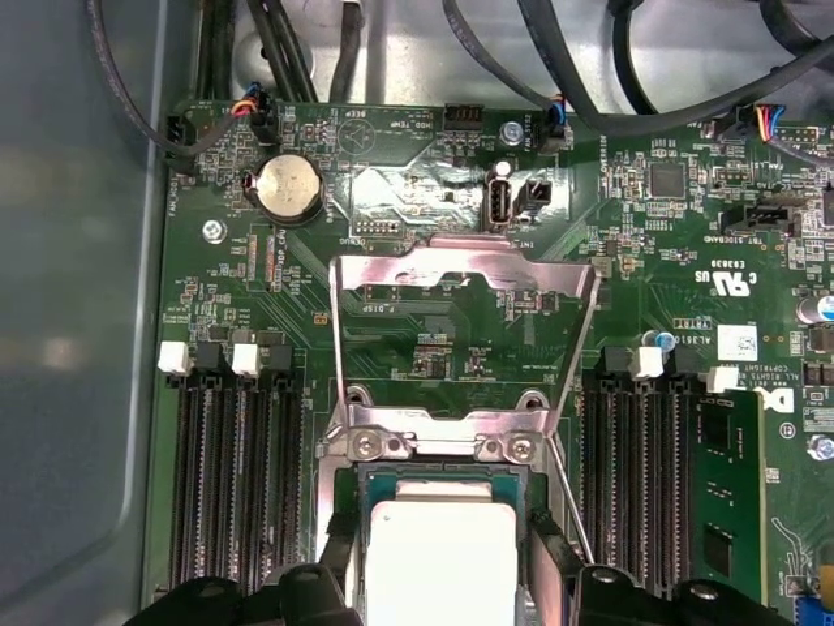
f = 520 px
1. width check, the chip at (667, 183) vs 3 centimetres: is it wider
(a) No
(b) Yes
a
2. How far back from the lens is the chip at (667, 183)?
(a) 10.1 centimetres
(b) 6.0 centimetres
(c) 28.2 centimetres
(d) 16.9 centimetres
d
